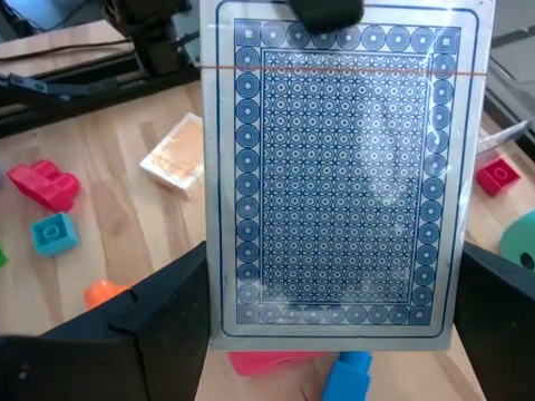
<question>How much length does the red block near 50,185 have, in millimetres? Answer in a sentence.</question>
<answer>The length of the red block near 50,185 is about 67 millimetres.</answer>
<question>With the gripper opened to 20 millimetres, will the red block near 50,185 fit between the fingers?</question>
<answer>Nope</answer>
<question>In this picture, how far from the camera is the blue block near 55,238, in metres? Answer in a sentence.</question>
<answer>The range from the camera to the blue block near 55,238 is 0.351 metres.</answer>
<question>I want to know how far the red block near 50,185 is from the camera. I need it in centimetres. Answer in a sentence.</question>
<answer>The range from the camera to the red block near 50,185 is 37.2 centimetres.</answer>
